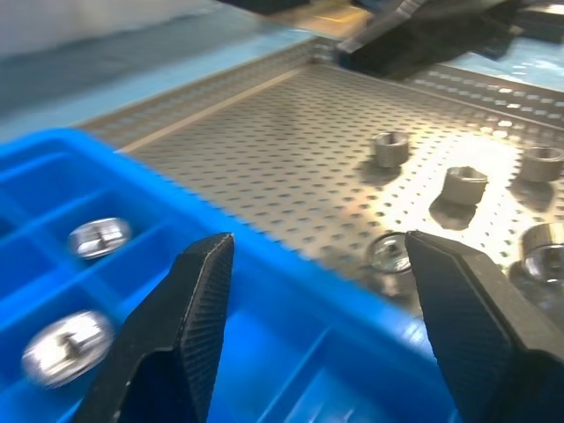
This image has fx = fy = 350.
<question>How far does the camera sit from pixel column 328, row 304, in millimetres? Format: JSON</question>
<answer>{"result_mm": 146}</answer>
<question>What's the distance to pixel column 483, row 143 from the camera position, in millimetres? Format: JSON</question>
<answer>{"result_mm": 363}</answer>
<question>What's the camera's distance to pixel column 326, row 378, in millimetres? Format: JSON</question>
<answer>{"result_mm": 162}</answer>
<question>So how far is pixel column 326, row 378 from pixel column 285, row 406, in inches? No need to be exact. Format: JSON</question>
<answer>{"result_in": 1}</answer>
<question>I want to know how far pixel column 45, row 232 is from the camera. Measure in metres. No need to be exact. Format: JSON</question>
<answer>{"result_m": 0.20}</answer>
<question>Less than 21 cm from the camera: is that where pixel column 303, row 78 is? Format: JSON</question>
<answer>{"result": false}</answer>
